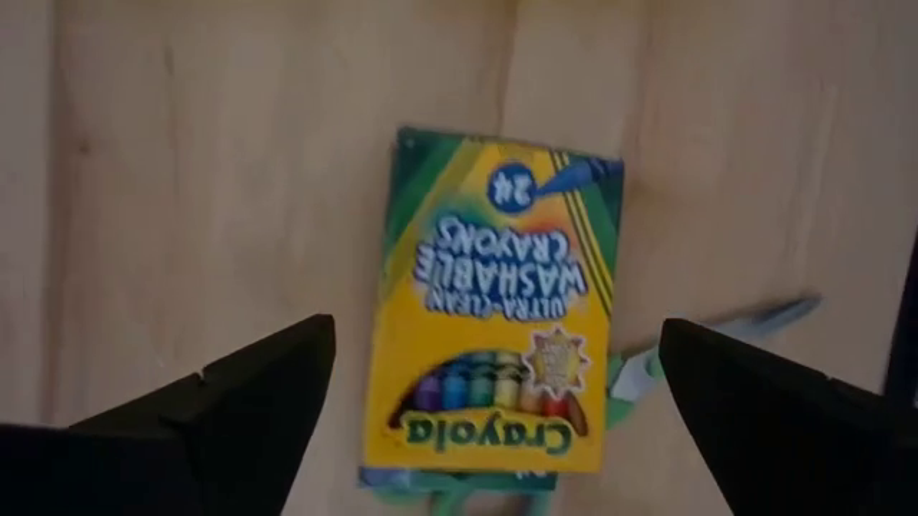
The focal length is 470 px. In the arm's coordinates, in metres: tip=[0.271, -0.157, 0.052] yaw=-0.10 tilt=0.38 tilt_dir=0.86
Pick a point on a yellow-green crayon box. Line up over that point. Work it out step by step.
Yellow-green crayon box: pixel (485, 396)
Going straight down, the gripper lands at: (466, 316)
Error right in the image ≈ 0.006 m
Error up in the image ≈ -0.027 m
Image right, in the arm's axes = (cos(yaw), sin(yaw)) = (cos(-0.10), sin(-0.10)) = (0.995, -0.100)
Image up, in the arm's axes = (-sin(yaw), cos(yaw)) = (0.100, 0.995)
Move = error right × image right + error up × image up = 0.006 × (0.995, -0.100) + (-0.027) × (0.100, 0.995) = (0.003, -0.027) m
Target = tip + move = (0.271, -0.157) + (0.003, -0.027) = (0.274, -0.184) m
Length of the move = √(0.003² + (-0.027)²) = 0.027 m
Already lined up (within 0.02 m)? 0.027 ≥ 0.02, so no
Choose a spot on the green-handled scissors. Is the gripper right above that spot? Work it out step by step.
Green-handled scissors: pixel (636, 370)
Going straight down, the gripper lands at: (466, 316)
Error right in the image ≈ 0.084 m
Error up in the image ≈ -0.033 m
Image right, in the arm's axes = (cos(yaw), sin(yaw)) = (cos(-0.10), sin(-0.10)) = (0.995, -0.100)
Image up, in the arm's axes = (-sin(yaw), cos(yaw)) = (0.100, 0.995)
Move = error right × image right + error up × image up = 0.084 × (0.995, -0.100) + (-0.033) × (0.100, 0.995) = (0.080, -0.041) m
Target = tip + move = (0.271, -0.157) + (0.080, -0.041) = (0.351, -0.198) m
Length of the move = √(0.080² + (-0.041)²) = 0.090 m
Lined up (within 0.02 m)? 0.090 ≥ 0.02, so no
